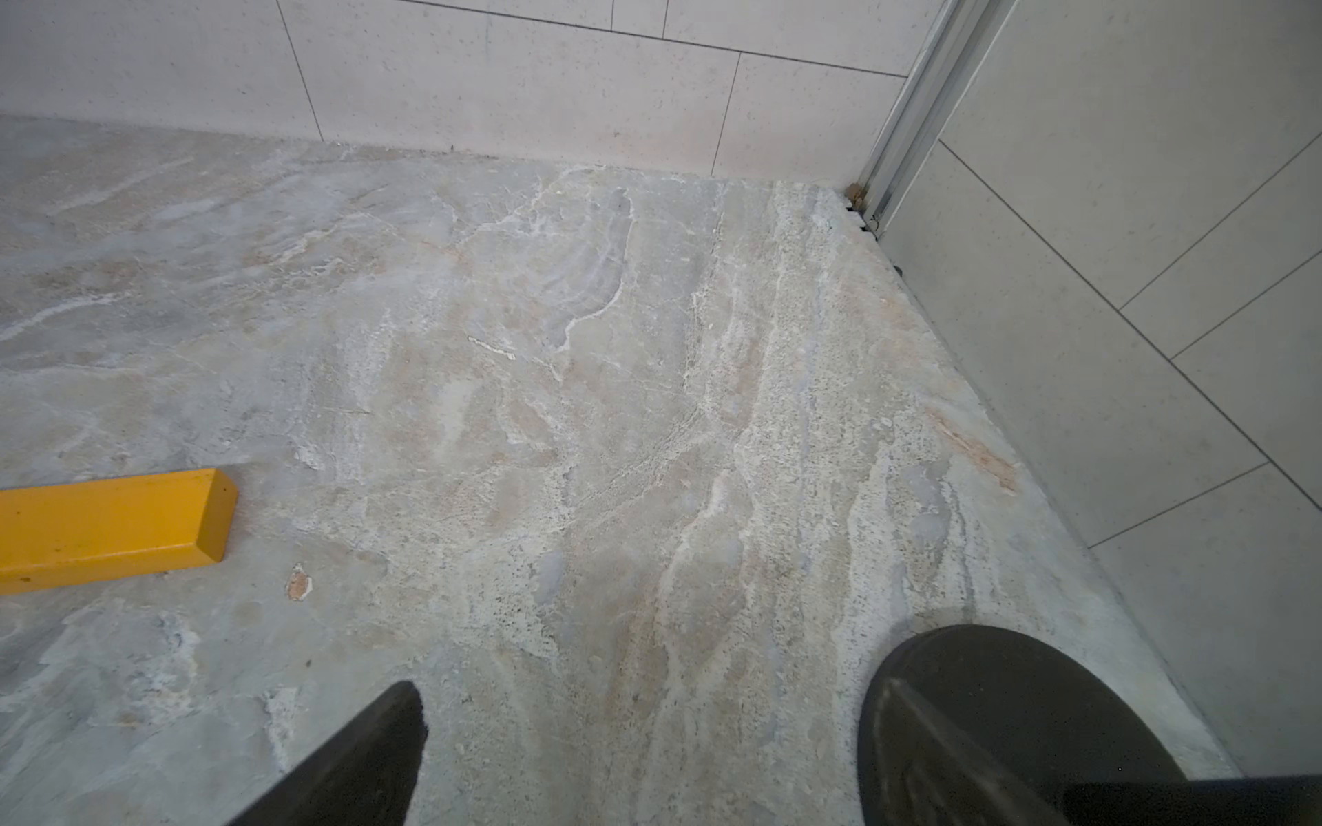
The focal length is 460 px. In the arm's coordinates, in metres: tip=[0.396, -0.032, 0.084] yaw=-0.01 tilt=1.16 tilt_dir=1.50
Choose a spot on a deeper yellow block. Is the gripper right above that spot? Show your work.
Deeper yellow block: pixel (107, 528)
Going straight down, the gripper lands at: (610, 757)
Gap right in the image ≈ -0.171 m
Gap up in the image ≈ 0.051 m
Image right, in the arm's axes = (cos(yaw), sin(yaw)) = (cos(-0.01), sin(-0.01)) = (1.000, -0.010)
Image up, in the arm's axes = (-sin(yaw), cos(yaw)) = (0.010, 1.000)
Move = gap right · image right + gap up · image up = -0.171 · (1.000, -0.010) + 0.051 · (0.010, 1.000) = (-0.170, 0.053) m
New position = tip + move = (0.396, -0.032) + (-0.170, 0.053) = (0.226, 0.021) m
Length of the move = √((-0.170)² + 0.053²) = 0.178 m
Lined up (within 0.02 m)? 0.178 ≥ 0.02, so no
